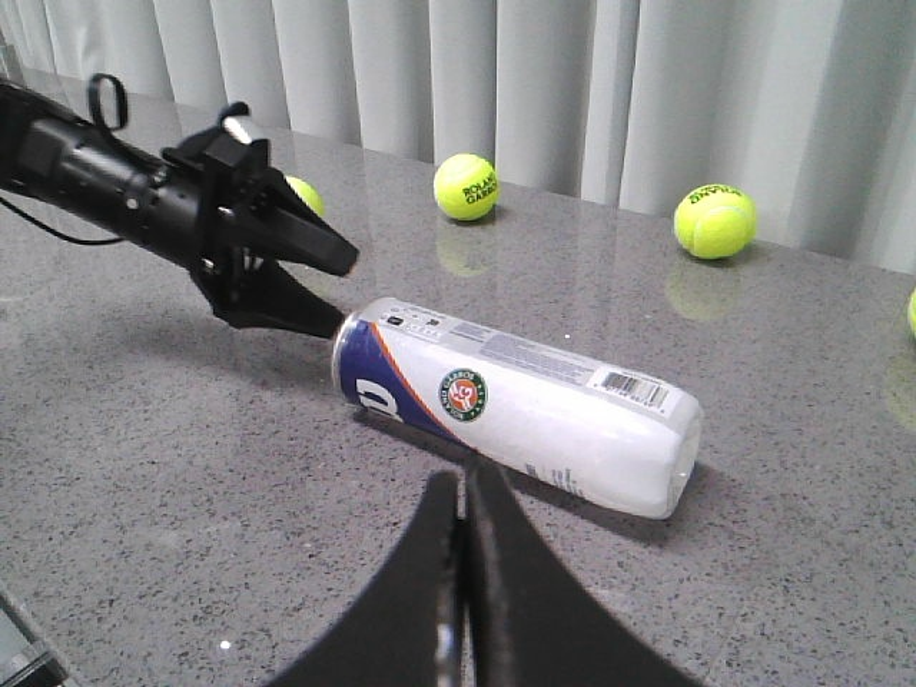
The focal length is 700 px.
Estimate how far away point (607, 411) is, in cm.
35.4
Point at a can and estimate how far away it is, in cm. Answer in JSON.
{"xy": [598, 430], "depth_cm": 35.3}
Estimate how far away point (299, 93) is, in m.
1.007
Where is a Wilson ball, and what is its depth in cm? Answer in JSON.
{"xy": [717, 215], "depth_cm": 60.8}
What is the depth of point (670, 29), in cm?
64.5
